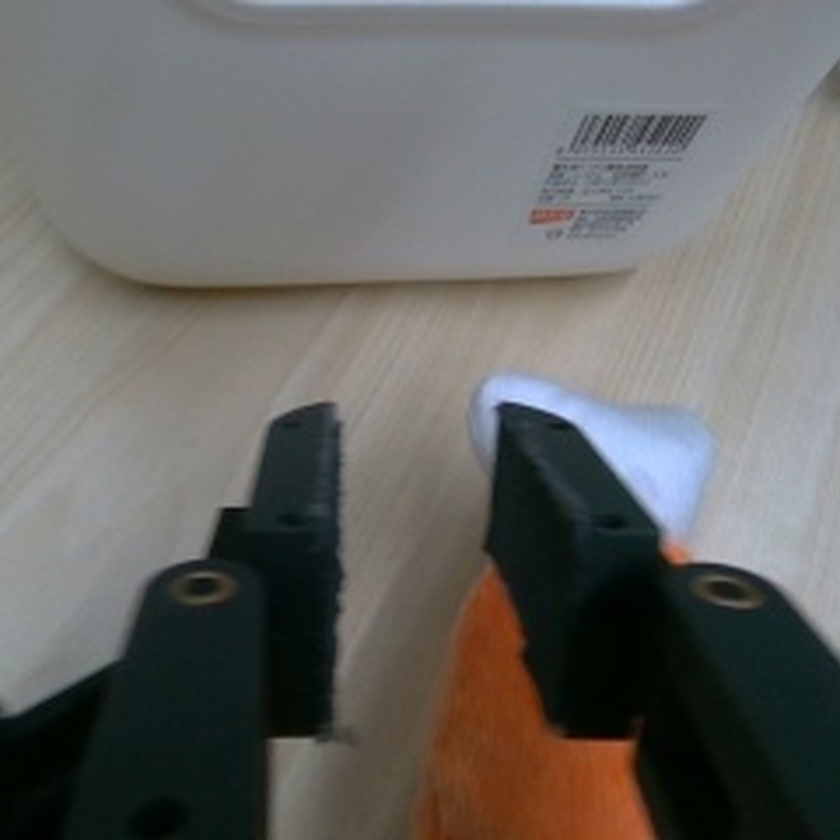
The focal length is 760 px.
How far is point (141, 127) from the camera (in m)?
0.135
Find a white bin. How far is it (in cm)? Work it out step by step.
Position in the image: (271, 141)
Edges: (15, 143), (764, 143)
Size in the image = 764 − 15 = 749 px
Physical size ≈ 14.9 cm
Depth = focal length × physical size / size in the image = 760 × 14.9 / 749 = 15.1 cm
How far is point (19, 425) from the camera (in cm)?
17.5
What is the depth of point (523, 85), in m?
0.131
